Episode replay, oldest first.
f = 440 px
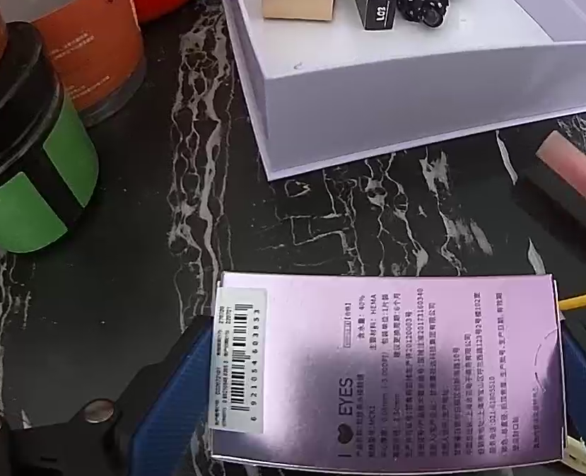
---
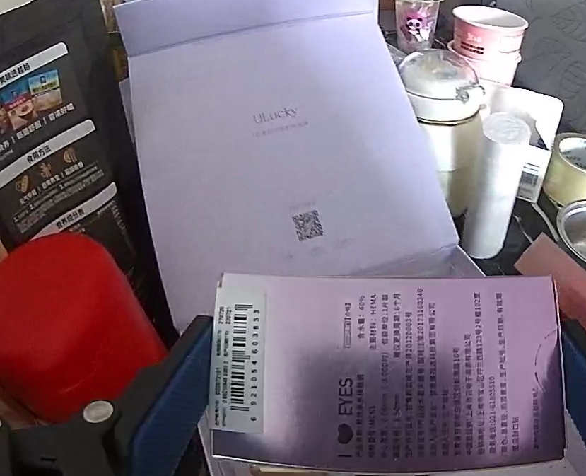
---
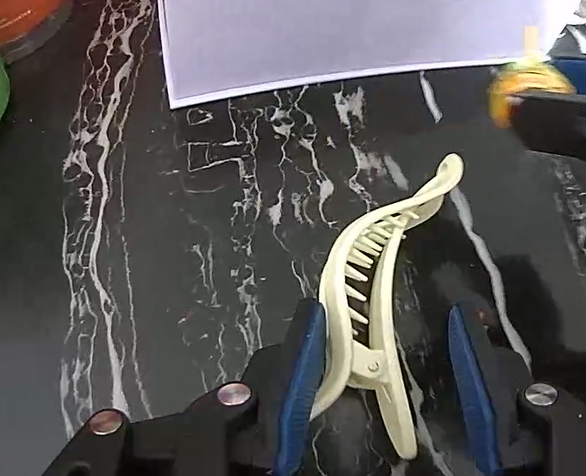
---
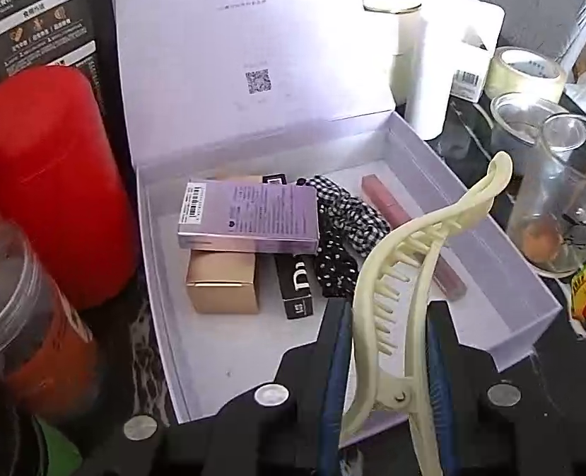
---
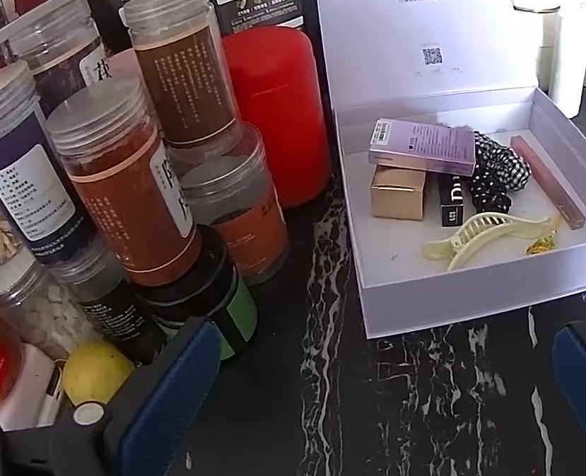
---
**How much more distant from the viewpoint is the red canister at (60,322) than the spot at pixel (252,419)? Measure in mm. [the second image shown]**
90 millimeters

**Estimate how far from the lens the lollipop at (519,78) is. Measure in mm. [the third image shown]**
112 millimeters

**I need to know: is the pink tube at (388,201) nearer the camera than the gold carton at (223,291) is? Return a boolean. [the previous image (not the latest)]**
false

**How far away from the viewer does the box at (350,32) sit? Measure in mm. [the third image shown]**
168 millimeters

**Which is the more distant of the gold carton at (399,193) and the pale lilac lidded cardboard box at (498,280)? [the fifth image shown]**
the gold carton

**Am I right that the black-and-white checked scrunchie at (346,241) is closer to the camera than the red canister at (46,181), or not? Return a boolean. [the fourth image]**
false

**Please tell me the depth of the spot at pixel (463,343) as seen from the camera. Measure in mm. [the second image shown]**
98 millimeters

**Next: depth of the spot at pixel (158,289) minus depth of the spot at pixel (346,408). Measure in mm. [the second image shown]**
259 millimeters

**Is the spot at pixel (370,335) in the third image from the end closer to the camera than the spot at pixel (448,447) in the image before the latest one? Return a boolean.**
false

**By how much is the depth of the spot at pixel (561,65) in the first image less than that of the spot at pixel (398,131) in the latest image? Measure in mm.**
190 millimeters

